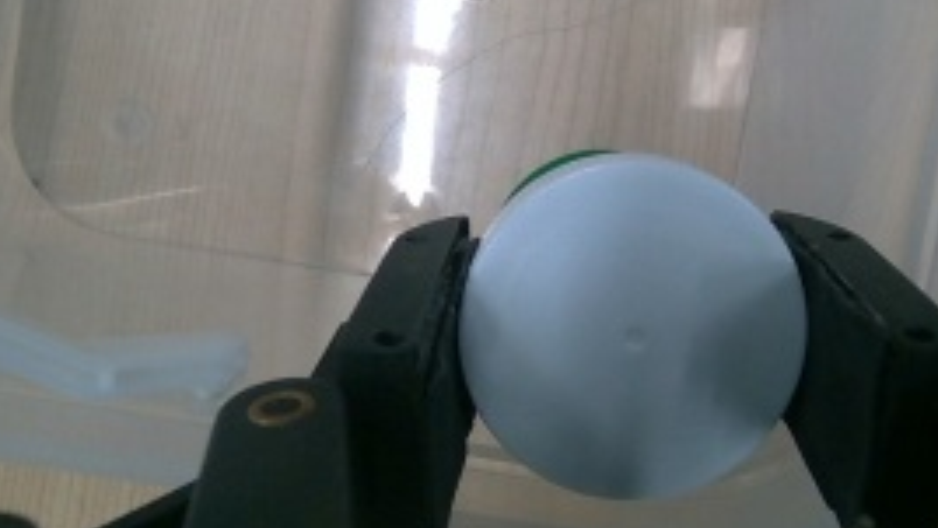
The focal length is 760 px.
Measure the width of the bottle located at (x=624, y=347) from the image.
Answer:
Approximately 0.04 m.
